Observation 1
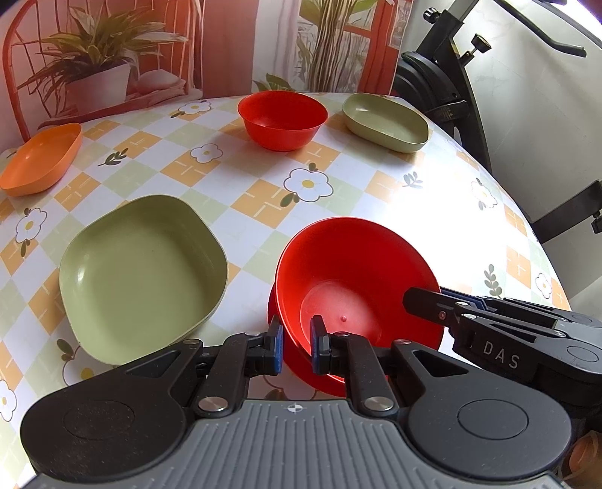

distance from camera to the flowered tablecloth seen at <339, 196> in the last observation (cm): 30
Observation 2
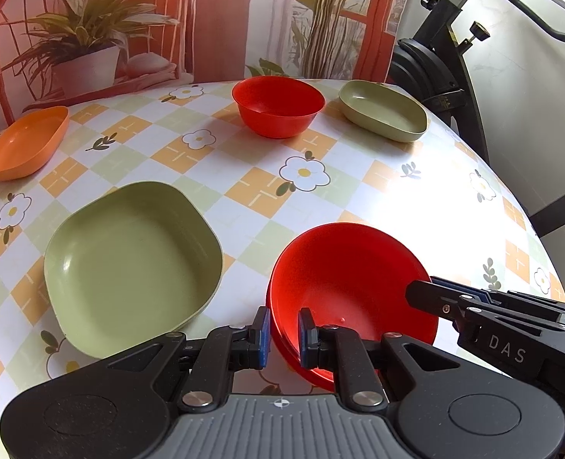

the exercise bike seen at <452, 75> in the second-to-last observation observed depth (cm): 54
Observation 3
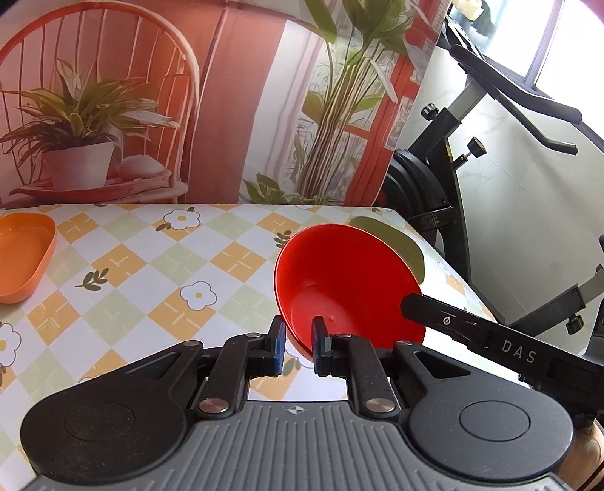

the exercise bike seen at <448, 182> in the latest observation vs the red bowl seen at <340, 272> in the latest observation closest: red bowl
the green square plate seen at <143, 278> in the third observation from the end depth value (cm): 20
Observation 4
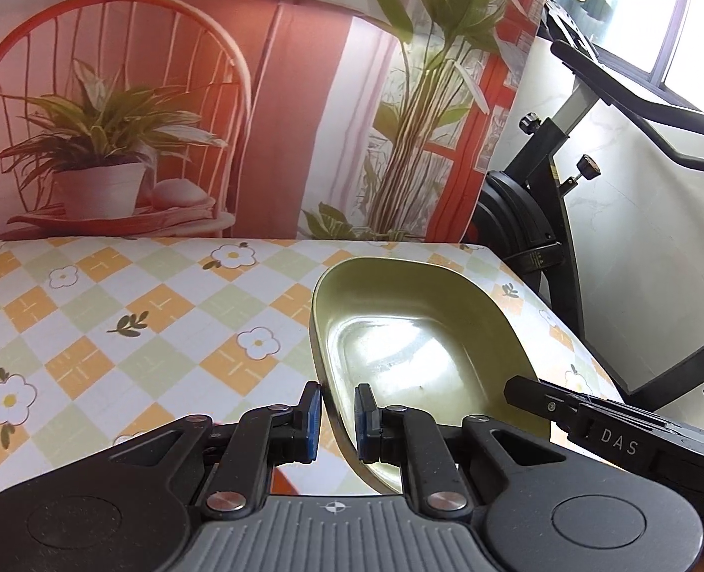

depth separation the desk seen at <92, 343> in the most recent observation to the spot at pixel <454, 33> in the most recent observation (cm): 19
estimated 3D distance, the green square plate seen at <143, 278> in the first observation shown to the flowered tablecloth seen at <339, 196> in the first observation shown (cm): 21
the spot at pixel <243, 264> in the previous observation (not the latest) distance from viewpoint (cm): 34
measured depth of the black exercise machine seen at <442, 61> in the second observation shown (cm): 57
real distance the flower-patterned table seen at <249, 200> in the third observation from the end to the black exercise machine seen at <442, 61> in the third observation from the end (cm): 67
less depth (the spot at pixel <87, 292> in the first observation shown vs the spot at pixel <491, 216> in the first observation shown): spot at pixel <87, 292> in the first observation shown
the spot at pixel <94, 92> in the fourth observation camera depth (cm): 31
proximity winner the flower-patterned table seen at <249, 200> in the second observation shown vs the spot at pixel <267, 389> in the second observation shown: spot at pixel <267, 389> in the second observation shown
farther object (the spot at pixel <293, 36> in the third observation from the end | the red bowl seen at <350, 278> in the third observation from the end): spot at pixel <293, 36> in the third observation from the end
